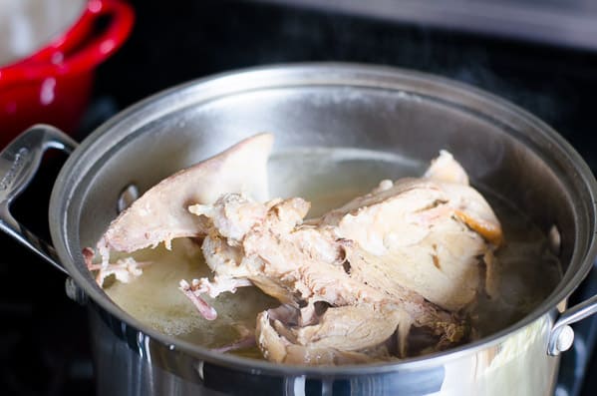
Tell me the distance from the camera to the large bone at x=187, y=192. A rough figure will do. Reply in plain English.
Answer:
In this image, the depth of the large bone at x=187, y=192 is roughly 59 cm.
